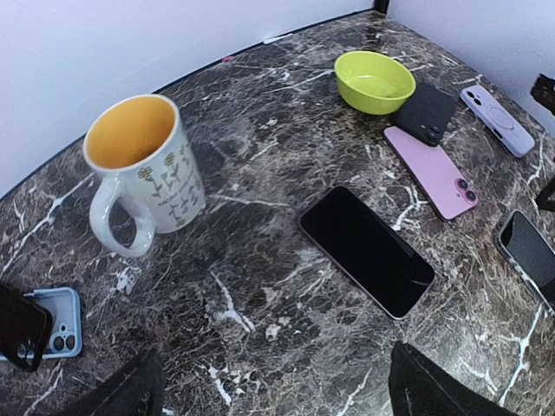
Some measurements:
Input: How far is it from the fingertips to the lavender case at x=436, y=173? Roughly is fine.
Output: Approximately 13 in
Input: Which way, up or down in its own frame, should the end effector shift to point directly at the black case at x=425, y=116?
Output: Up
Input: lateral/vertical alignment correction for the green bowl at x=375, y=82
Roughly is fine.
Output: 6 in right, 4 in up
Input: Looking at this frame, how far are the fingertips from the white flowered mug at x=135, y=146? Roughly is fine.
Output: Approximately 10 in
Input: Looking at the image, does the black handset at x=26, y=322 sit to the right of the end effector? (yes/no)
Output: No
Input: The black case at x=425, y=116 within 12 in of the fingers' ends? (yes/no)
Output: No
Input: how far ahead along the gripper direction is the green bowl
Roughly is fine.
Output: Approximately 15 in
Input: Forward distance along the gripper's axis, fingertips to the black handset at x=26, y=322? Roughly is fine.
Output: Approximately 4 in
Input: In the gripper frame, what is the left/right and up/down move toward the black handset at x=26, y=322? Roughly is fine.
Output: 11 in left, 5 in down
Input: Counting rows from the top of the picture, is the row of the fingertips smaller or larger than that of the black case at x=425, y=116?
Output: Larger
